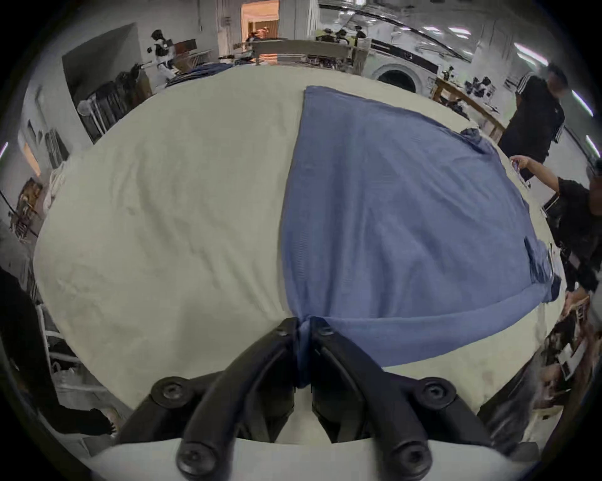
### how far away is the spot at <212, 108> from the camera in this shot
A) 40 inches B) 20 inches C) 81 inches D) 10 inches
D)

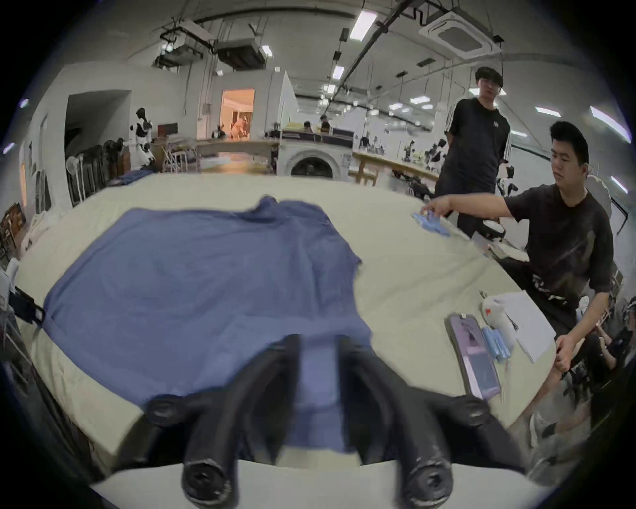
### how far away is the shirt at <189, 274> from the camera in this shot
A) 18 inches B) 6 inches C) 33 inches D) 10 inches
D)

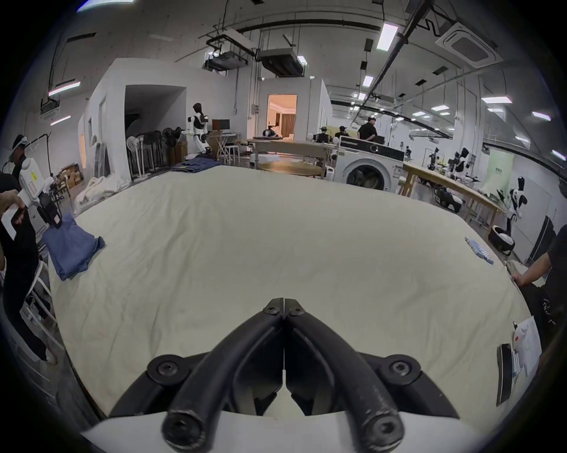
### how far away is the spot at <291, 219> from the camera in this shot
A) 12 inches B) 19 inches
B)

